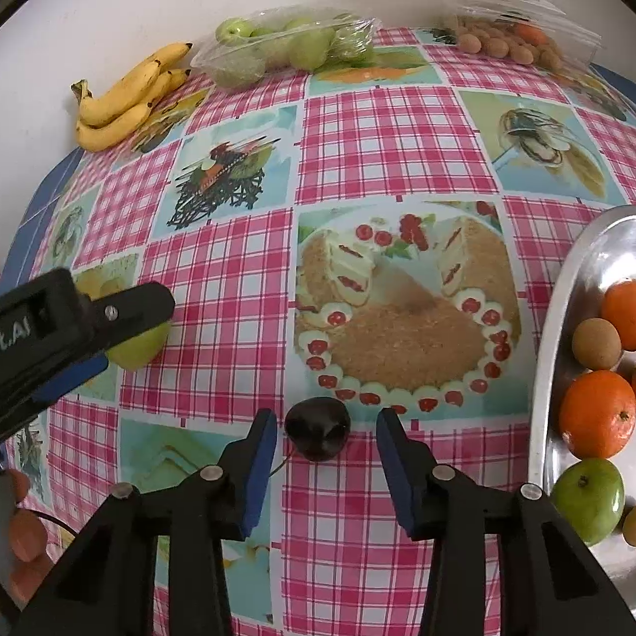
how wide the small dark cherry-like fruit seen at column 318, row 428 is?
2.7 cm.

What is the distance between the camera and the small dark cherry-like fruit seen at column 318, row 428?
12.0 cm.

